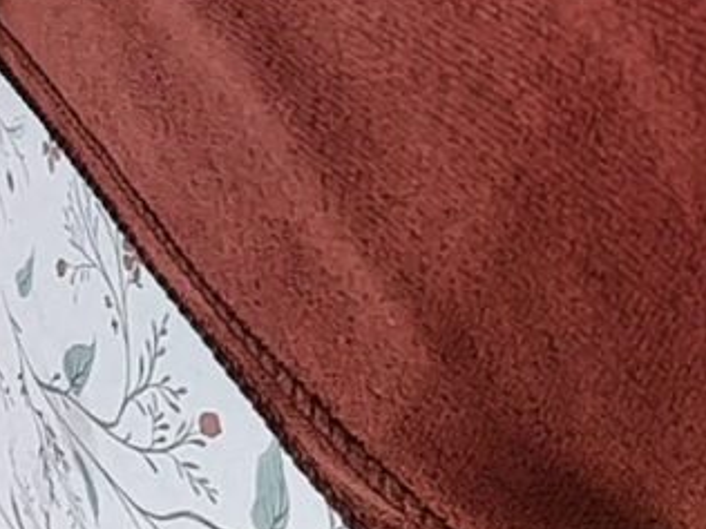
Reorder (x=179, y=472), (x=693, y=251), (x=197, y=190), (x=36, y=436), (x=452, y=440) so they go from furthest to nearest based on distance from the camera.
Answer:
(x=36, y=436) → (x=179, y=472) → (x=197, y=190) → (x=452, y=440) → (x=693, y=251)

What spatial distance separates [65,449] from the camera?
0.808 ft

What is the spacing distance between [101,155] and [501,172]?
4.64 inches

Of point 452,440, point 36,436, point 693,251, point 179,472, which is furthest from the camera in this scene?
point 36,436

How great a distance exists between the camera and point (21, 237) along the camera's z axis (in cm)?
24.7

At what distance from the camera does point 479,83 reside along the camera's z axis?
99 millimetres

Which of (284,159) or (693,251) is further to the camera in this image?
(284,159)

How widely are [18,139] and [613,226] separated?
0.693 ft

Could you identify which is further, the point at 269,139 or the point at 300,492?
the point at 300,492

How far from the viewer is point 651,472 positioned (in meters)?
0.090

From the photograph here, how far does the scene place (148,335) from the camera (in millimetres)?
188

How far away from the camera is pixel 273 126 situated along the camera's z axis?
12.8 centimetres

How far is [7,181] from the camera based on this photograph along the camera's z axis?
0.252 m

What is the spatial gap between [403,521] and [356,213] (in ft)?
0.170

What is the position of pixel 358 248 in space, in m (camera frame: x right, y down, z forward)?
(0.001, -0.002, 0.119)

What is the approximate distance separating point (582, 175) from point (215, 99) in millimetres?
77

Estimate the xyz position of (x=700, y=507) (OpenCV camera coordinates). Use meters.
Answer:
(0.043, 0.031, 0.086)

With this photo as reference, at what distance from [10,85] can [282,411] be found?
0.555 ft

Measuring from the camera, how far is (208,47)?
0.138 meters

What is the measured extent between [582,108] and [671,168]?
0.045 feet

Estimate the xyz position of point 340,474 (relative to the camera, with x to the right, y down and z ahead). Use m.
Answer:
(-0.003, 0.037, 0.133)

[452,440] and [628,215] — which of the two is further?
[452,440]

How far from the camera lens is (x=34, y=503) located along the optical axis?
0.289 meters
